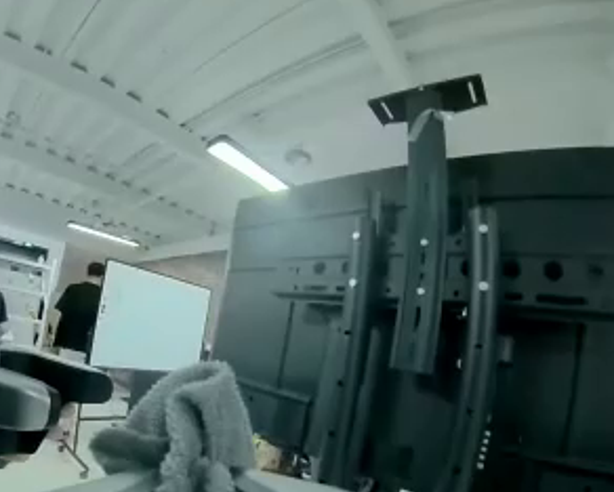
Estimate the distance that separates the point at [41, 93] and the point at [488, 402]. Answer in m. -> Roughly 3.16 m.
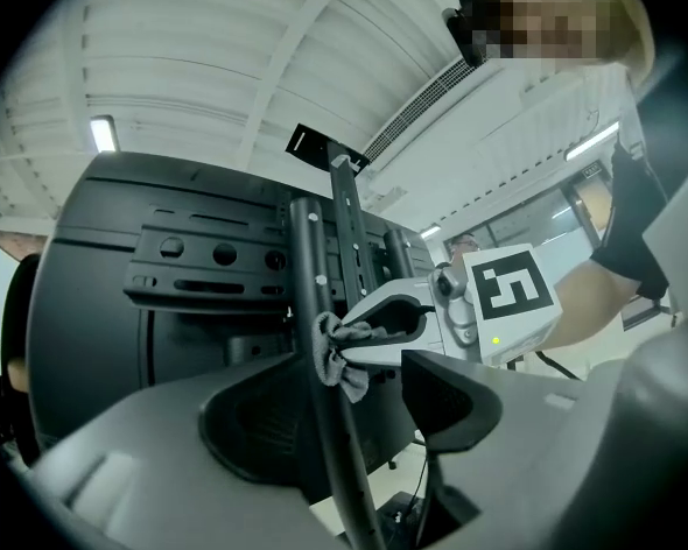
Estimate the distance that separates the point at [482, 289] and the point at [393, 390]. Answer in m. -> Roughly 0.33 m.
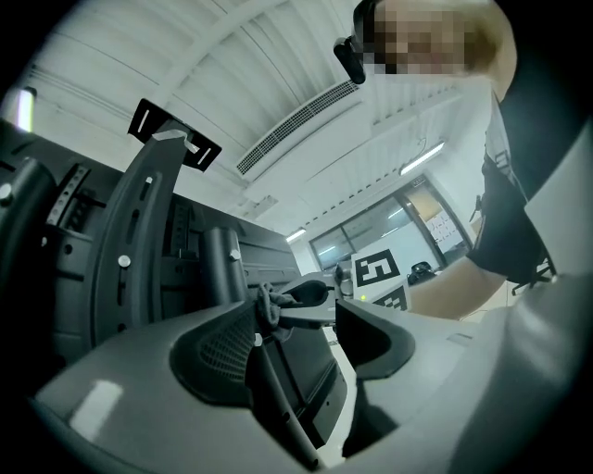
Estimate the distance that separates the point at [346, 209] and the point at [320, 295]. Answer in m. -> Roughly 3.47 m.
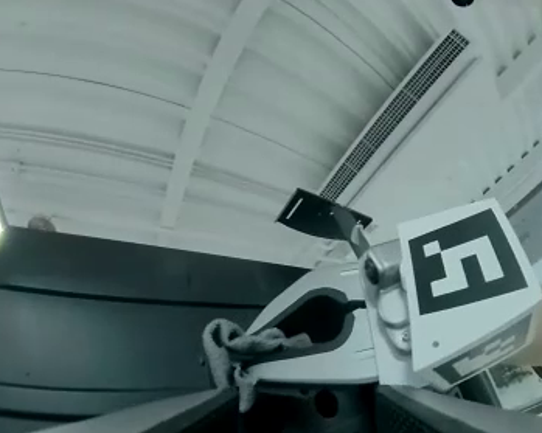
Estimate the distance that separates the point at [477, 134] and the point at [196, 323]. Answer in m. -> Roughly 2.20 m.
